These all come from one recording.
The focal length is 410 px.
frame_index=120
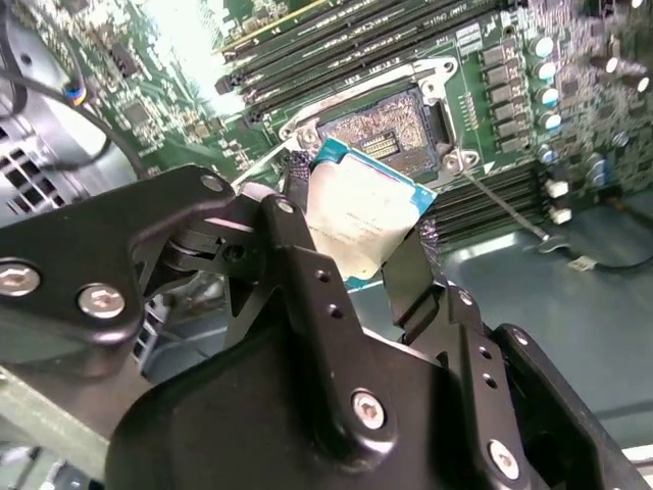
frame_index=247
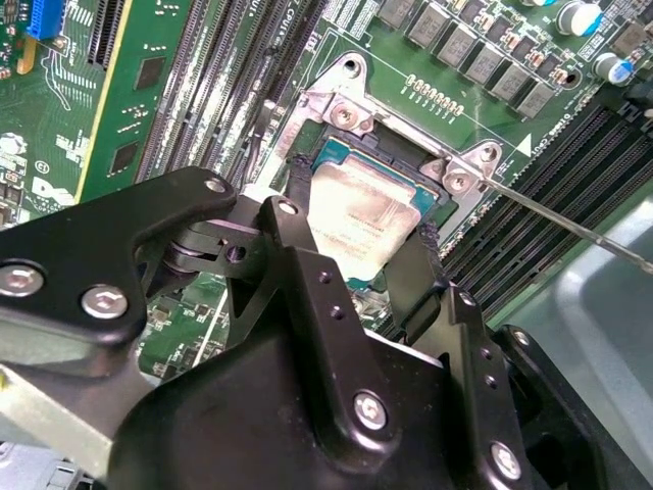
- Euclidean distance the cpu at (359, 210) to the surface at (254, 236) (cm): 5
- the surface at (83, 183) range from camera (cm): 12
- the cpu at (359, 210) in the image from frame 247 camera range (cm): 14
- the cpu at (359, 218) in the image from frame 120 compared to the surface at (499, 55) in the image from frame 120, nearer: cpu at (359, 218) in the image from frame 120
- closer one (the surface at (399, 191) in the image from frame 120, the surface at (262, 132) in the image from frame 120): surface at (399, 191) in the image from frame 120
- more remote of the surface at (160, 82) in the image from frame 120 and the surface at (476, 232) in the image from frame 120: surface at (476, 232) in the image from frame 120
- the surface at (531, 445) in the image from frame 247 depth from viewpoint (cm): 9
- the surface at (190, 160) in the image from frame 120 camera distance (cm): 24
